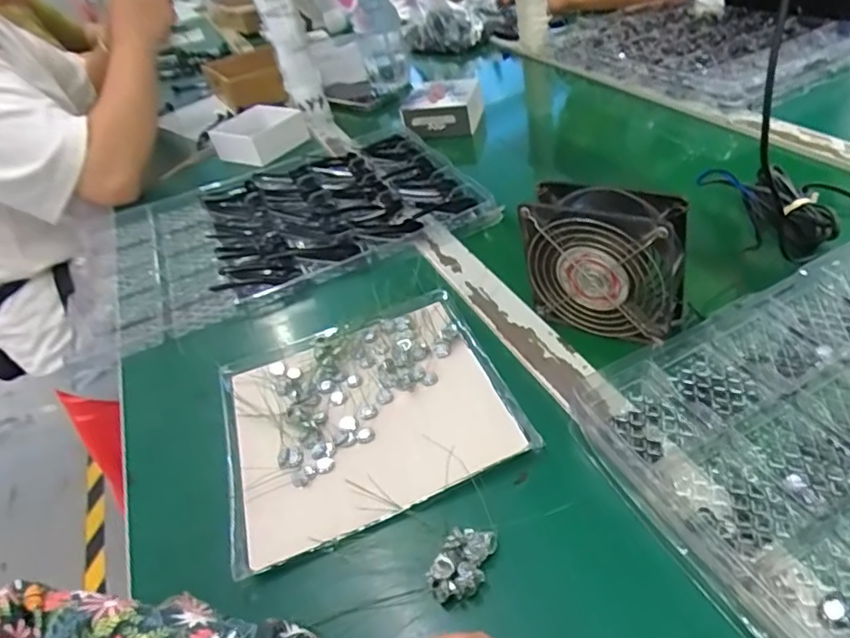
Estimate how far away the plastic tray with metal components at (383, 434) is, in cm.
43.7
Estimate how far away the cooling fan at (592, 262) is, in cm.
46.1
